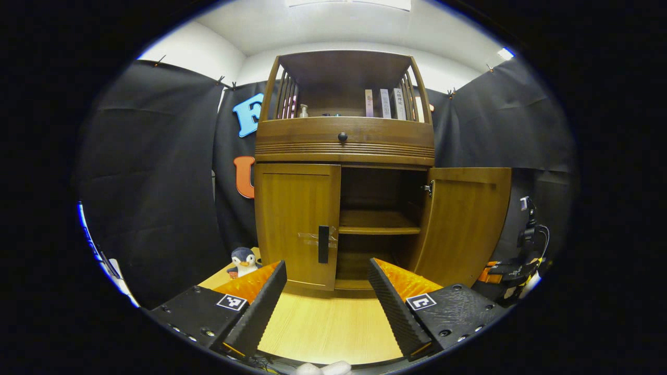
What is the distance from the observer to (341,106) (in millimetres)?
729

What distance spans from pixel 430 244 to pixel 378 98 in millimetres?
650

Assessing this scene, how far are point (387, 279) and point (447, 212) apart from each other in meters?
0.322

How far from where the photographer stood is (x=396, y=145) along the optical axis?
0.417 metres

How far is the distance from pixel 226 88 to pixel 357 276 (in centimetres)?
155.9

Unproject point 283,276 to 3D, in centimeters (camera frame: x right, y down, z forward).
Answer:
(-4.4, 8.9, 12.8)

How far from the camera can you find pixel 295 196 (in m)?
0.456

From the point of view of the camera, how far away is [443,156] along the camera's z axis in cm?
87.8

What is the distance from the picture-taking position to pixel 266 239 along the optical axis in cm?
48.4

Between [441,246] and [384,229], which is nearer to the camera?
[441,246]

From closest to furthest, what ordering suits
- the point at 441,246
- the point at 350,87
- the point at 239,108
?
the point at 441,246, the point at 350,87, the point at 239,108

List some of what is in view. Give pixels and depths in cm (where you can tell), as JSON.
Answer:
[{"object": "wooden shoe cabinet", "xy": [344, 148], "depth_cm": 43.1}, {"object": "black vertical handle", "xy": [323, 244], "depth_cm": 44.2}, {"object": "inner shelf", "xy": [378, 221], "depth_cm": 54.3}, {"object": "penguin toy", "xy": [243, 260], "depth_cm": 50.2}, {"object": "table", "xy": [329, 328]}]

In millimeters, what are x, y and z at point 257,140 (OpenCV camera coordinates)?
(-224, -169, 452)

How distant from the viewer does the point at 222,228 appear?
94.5cm

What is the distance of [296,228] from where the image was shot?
1.532 ft

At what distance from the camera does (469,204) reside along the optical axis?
247 millimetres

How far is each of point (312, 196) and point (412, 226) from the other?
12.97 inches

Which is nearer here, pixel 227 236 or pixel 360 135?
pixel 360 135
